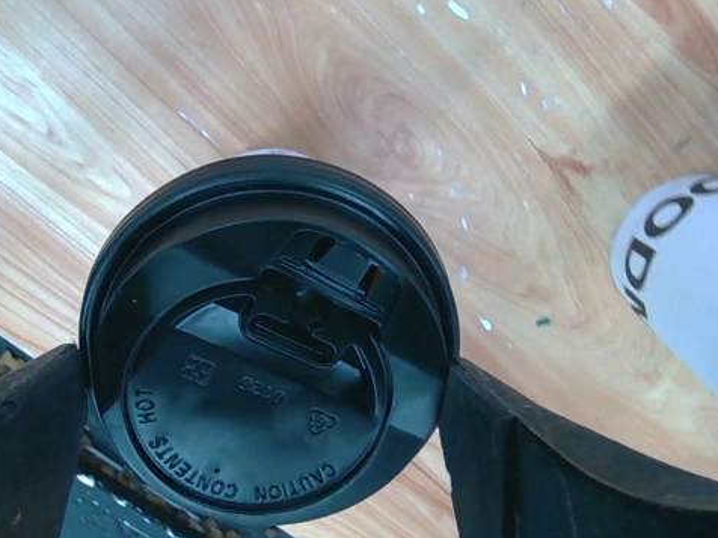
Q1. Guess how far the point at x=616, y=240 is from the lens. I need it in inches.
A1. roughly 10.9 in

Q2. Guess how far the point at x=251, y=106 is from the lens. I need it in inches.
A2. roughly 9.2 in

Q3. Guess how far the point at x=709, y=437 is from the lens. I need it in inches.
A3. roughly 12.8 in

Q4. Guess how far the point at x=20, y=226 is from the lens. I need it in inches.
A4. roughly 9.2 in

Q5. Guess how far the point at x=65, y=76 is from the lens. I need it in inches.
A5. roughly 8.6 in

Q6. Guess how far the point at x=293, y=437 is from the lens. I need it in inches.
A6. roughly 5.4 in

